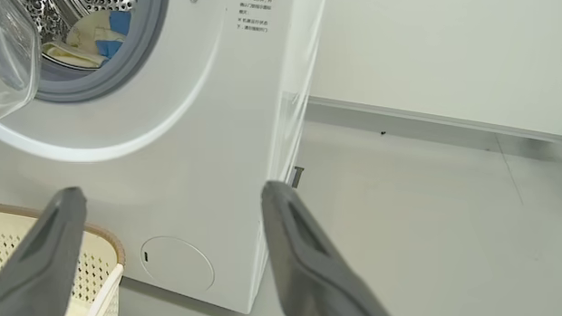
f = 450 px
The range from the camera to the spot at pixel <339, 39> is 1.07 m.
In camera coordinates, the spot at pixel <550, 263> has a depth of 0.89 m.
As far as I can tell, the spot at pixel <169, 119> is 0.50 m from the camera.
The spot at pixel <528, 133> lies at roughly 1.16 m from the camera.
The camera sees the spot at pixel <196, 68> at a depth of 0.46 m.
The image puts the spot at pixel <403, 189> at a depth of 1.01 m.
